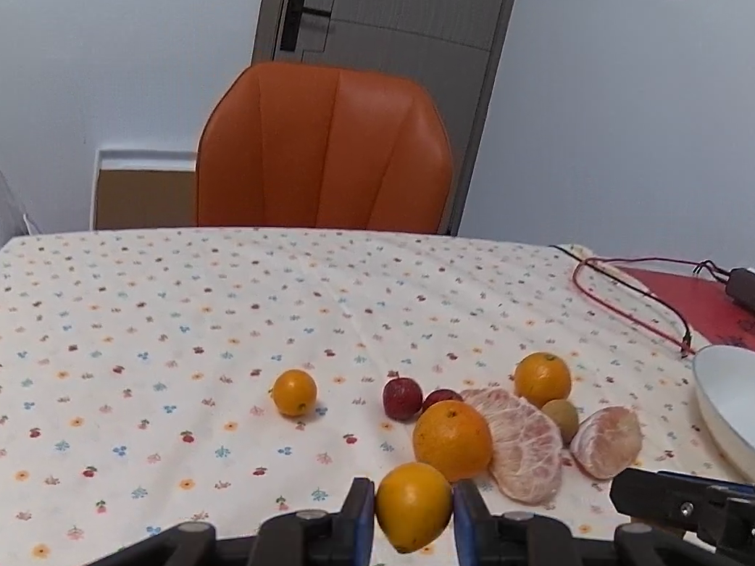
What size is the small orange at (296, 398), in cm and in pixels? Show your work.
Physical size ≈ 2.6 cm
Edge pixels: (285, 371), (303, 415)
Size in pixels = √((303 − 285)² + (415 − 371)²) = 48 px
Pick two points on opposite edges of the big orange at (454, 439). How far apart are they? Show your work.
Physical size ≈ 4.3 cm
Edge pixels: (419, 417), (488, 462)
Size in pixels = √((488 − 419)² + (462 − 417)²) = 82 px
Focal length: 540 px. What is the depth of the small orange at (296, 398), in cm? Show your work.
Distance = focal length × physical size ÷ size in pixels = 540 × 2.6 ÷ 48 = 29.2 cm
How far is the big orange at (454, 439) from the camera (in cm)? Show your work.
Distance = focal length × physical size ÷ size in pixels = 540 × 4.3 ÷ 82 = 28.3 cm
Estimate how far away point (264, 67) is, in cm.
91.7
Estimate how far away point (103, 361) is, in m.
0.31
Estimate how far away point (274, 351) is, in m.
0.36
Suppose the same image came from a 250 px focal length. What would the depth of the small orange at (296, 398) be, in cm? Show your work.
Distance = focal length × physical size ÷ size in pixels = 250 × 2.6 ÷ 48 = 13.5 cm
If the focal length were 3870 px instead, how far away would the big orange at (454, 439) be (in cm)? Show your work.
Distance = focal length × physical size ÷ size in pixels = 3870 × 4.3 ÷ 82 = 202.9 cm
